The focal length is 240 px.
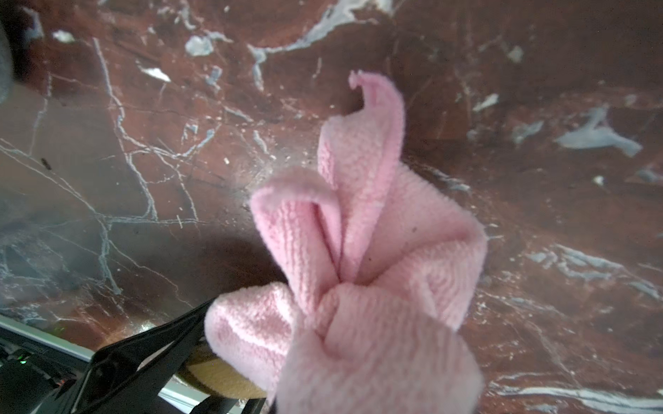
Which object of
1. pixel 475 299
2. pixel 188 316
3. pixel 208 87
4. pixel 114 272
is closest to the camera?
pixel 208 87

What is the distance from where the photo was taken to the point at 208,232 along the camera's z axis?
0.147m

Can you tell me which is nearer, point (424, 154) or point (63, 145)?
point (424, 154)

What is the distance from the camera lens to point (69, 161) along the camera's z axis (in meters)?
0.146

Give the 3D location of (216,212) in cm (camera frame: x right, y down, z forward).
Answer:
(-6.8, 0.3, 13.9)

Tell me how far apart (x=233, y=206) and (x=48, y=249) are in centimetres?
20.0

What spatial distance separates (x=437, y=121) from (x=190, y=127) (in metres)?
0.115

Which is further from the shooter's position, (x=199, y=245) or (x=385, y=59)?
(x=199, y=245)

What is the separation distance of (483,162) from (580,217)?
45 mm

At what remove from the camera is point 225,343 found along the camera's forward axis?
100 millimetres

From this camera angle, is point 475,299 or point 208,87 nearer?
point 208,87

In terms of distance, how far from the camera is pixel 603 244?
10.2cm

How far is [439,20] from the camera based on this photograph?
0.263ft

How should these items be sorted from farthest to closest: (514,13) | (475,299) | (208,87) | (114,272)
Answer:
(114,272) > (475,299) > (208,87) > (514,13)

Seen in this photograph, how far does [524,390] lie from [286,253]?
0.592 feet

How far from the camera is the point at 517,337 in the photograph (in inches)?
5.26

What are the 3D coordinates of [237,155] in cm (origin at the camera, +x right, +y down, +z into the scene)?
(-4.8, -2.4, 11.9)

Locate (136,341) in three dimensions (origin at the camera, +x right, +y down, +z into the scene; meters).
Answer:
(-0.122, 0.078, 0.146)

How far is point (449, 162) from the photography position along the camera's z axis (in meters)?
0.100

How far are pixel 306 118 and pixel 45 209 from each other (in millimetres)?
220

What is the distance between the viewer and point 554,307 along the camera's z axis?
120mm

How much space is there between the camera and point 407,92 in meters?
0.091

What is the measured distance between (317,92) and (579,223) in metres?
0.119
